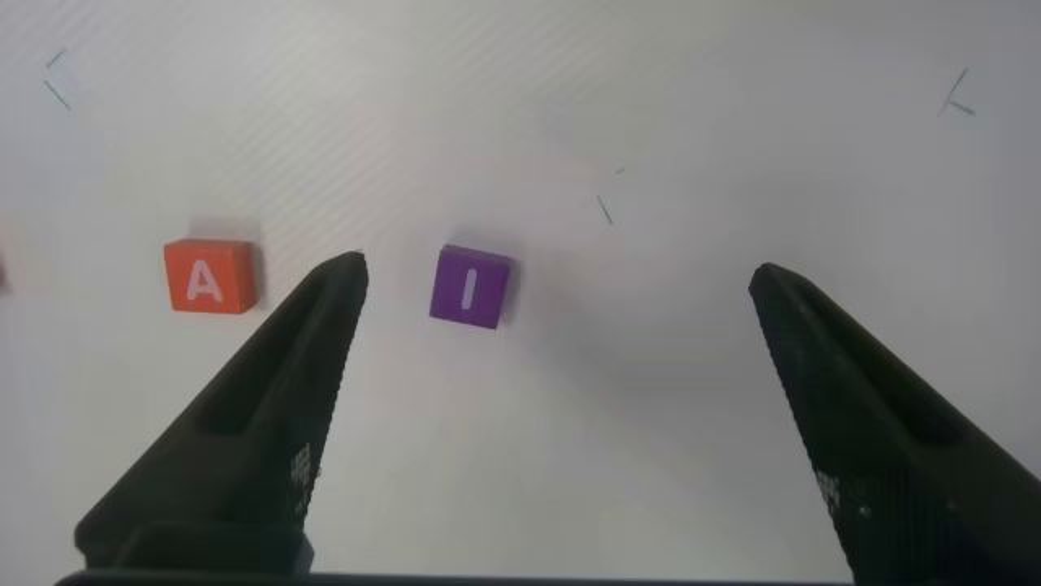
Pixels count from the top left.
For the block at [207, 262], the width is 3 centimetres.
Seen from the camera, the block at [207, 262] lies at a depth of 21 centimetres.
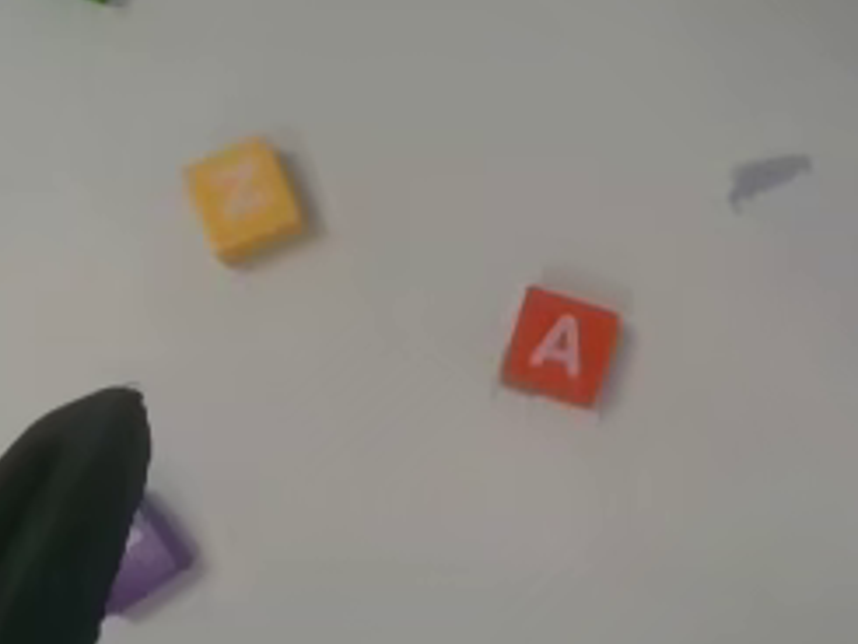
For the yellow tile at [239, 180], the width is 3 centimetres.
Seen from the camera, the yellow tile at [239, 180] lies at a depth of 35 centimetres.
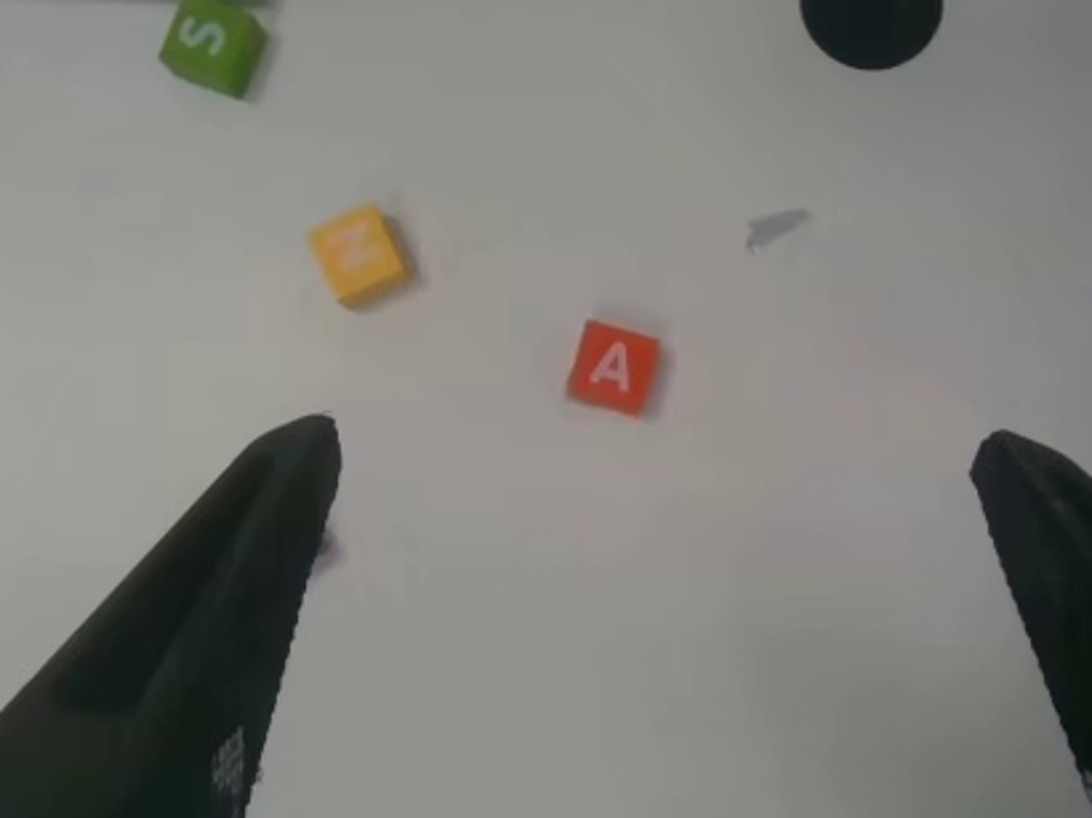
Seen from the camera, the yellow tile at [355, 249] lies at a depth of 33 centimetres.
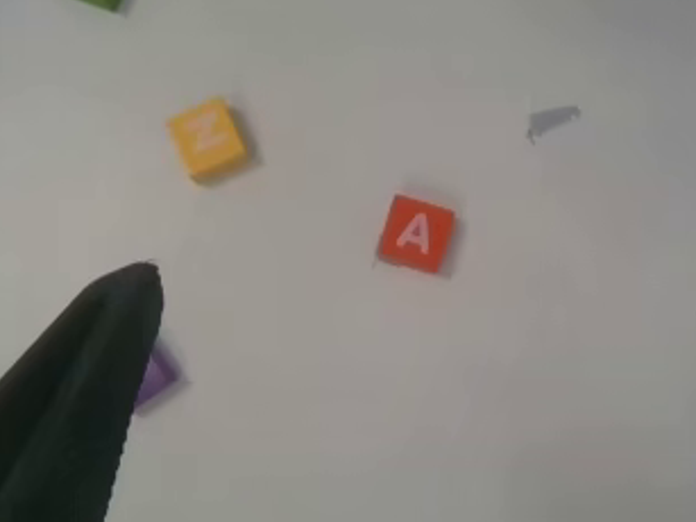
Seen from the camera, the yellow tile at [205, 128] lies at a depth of 34 centimetres.
